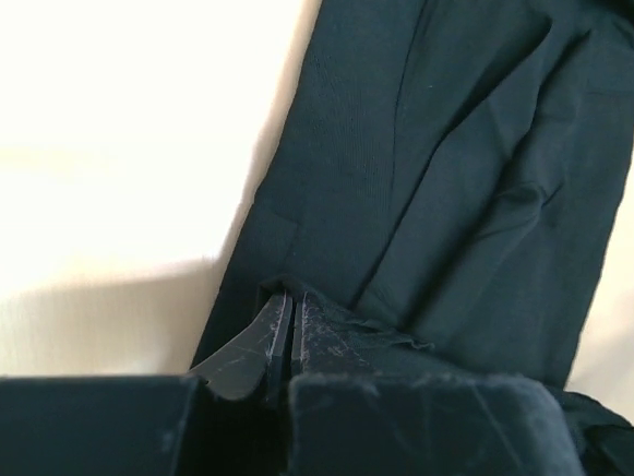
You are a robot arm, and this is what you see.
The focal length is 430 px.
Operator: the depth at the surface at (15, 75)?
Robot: Approximately 13.6 centimetres.
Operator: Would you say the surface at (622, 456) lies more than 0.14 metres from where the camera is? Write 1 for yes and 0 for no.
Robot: 1
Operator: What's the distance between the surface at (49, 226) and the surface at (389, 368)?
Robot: Just about 15.5 centimetres.
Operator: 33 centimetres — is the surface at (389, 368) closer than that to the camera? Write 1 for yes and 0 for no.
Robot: 1
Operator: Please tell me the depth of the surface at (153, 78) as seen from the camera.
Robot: Estimated at 15.7 centimetres.
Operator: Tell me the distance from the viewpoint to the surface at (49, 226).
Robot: I'd say 14.3 centimetres.
